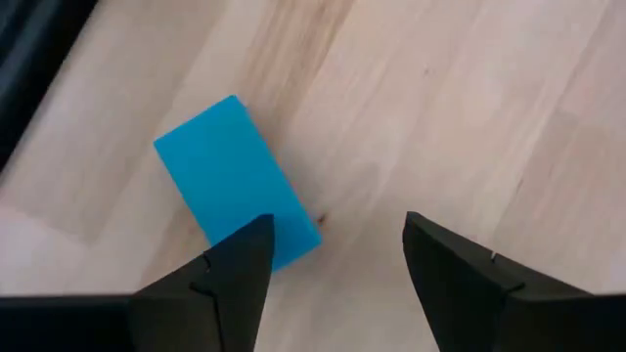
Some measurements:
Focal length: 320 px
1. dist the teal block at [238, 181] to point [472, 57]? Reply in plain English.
Point [472, 57] lies at a distance from the teal block at [238, 181] of about 106 mm.
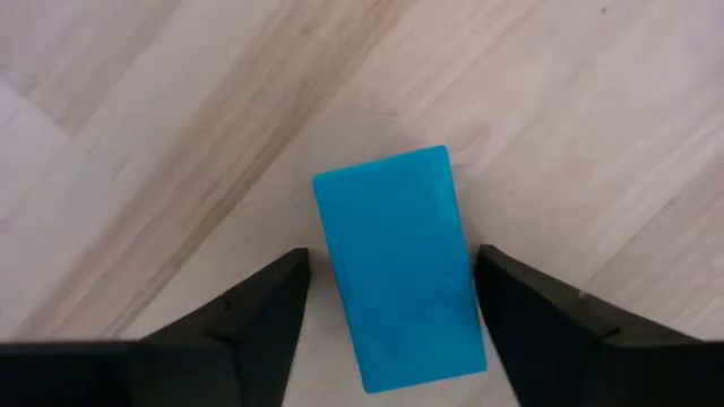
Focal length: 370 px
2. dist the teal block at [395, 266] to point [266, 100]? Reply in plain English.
Point [266, 100] lies at a distance from the teal block at [395, 266] of about 53 mm.
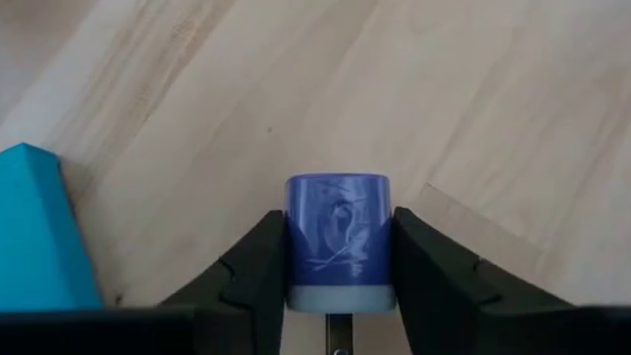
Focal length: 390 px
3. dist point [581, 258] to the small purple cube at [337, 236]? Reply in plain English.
The small purple cube at [337, 236] lies at a distance from point [581, 258] of about 81 mm.
